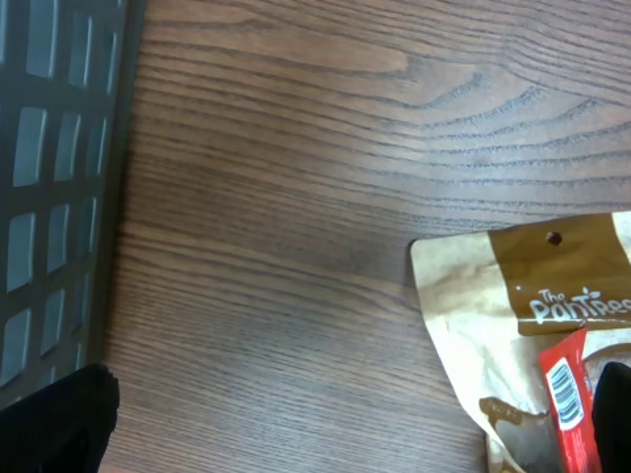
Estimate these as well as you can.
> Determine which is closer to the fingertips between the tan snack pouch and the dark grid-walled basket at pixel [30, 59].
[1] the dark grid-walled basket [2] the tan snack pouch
[1] the dark grid-walled basket
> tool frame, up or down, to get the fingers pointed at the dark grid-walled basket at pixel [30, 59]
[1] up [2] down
[1] up
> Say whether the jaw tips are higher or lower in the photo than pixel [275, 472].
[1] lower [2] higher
[2] higher
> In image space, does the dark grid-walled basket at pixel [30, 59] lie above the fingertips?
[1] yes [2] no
[1] yes
